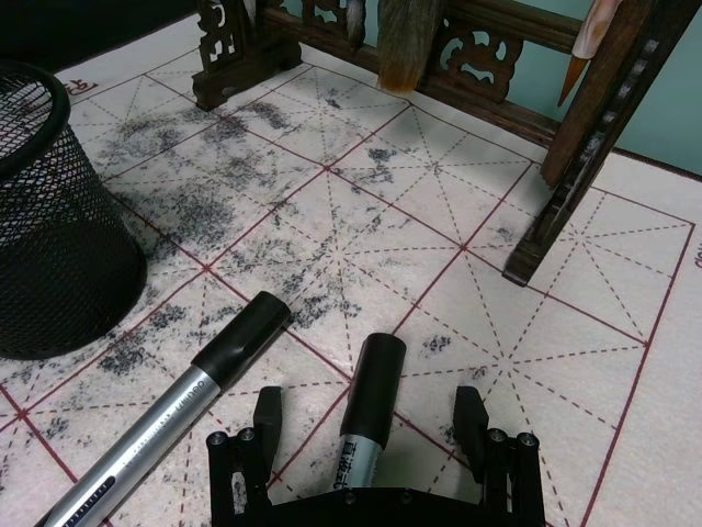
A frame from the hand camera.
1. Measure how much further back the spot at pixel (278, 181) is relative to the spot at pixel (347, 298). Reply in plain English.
Roughly 5.1 centimetres.
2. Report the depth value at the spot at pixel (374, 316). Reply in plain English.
21.4 centimetres from the camera.
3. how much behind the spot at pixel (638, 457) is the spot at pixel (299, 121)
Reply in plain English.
The gap is 13.9 centimetres.
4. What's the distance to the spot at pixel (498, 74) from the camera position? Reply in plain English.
Somewhere near 21.8 centimetres.
